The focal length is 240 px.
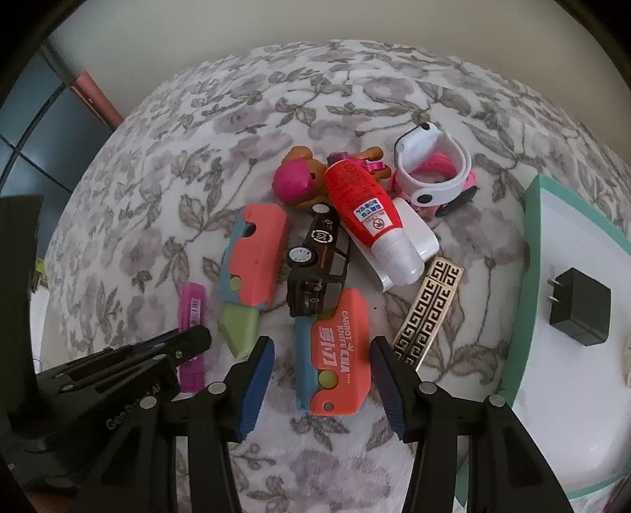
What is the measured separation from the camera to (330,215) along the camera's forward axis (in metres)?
0.13

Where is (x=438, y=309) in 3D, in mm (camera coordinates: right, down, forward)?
(66, 17, 122)

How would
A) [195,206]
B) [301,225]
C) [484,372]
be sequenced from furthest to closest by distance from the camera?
1. [195,206]
2. [301,225]
3. [484,372]

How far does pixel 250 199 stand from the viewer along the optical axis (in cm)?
18.8

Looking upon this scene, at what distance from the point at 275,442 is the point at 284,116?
293 millimetres

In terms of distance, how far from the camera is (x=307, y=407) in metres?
0.12

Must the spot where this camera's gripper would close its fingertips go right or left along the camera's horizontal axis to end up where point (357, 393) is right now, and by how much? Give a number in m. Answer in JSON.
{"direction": "right", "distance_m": 0.018}

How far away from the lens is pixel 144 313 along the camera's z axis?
7.06 inches

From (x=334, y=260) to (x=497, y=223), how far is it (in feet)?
0.43

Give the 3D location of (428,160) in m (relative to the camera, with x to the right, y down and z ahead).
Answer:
(0.079, -0.086, 0.149)

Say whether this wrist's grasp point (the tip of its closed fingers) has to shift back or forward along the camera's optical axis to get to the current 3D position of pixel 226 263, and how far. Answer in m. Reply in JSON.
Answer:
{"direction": "forward", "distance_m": 0.025}

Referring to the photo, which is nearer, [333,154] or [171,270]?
[333,154]

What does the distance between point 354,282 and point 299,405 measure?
0.08 metres

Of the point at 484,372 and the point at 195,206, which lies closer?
the point at 484,372

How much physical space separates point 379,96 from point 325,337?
0.797 ft

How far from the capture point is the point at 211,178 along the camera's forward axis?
0.684ft

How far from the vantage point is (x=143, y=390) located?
0.07 meters

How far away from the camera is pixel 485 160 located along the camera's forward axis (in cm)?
15.6

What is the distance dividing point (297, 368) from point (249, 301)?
0.05 m

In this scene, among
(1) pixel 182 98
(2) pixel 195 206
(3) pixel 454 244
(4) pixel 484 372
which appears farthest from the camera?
(1) pixel 182 98

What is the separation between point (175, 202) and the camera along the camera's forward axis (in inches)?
8.30

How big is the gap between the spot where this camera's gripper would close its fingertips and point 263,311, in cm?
5.0

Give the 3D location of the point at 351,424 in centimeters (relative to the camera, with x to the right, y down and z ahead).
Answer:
(1.9, 8.8, 12.6)

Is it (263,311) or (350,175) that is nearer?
(350,175)

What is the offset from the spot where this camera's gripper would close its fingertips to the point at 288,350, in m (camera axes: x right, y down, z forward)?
(-0.021, 0.009, 0.018)

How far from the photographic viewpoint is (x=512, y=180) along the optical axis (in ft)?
0.48

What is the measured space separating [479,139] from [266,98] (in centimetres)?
25.0
